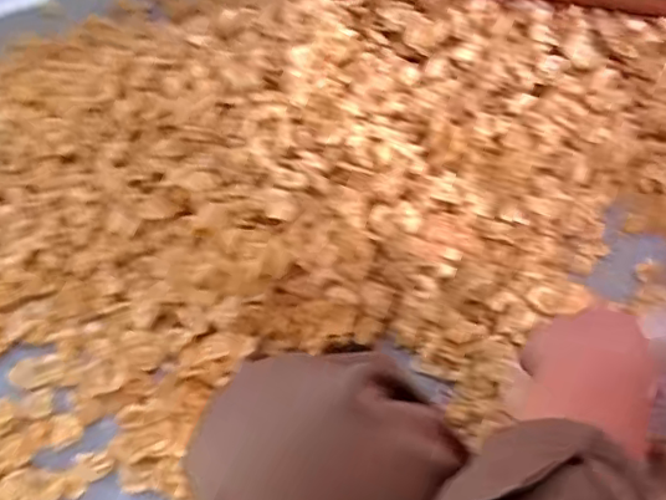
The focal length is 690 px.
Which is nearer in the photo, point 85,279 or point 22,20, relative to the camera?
point 85,279

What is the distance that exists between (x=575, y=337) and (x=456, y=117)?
0.671m

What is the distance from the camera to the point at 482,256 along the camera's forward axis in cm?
90.8

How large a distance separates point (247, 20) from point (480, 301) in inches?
22.35

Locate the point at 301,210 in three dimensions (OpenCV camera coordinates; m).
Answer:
(-0.041, -0.051, 0.897)

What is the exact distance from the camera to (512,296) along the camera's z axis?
0.852 meters

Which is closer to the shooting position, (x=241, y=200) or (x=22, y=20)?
(x=241, y=200)

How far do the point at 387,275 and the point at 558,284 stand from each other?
21.3 centimetres

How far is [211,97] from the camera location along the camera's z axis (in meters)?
0.966

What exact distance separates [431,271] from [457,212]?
107 mm

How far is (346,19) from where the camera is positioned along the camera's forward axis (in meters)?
1.080

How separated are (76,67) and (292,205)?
1.467 ft

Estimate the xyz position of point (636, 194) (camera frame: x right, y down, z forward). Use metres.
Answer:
(0.431, -0.078, 0.983)

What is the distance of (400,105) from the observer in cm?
104.9

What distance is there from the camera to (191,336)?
0.857 metres

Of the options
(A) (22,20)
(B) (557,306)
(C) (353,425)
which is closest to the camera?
(C) (353,425)

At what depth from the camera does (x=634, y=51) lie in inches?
40.59

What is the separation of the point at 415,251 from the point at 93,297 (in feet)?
1.363

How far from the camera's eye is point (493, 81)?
3.419ft

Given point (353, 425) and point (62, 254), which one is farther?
point (62, 254)

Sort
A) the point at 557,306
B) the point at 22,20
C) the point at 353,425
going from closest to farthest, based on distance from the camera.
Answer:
the point at 353,425, the point at 557,306, the point at 22,20

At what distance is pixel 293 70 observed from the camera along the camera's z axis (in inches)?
40.50

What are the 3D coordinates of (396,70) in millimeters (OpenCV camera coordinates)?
(98, -275, 1060)
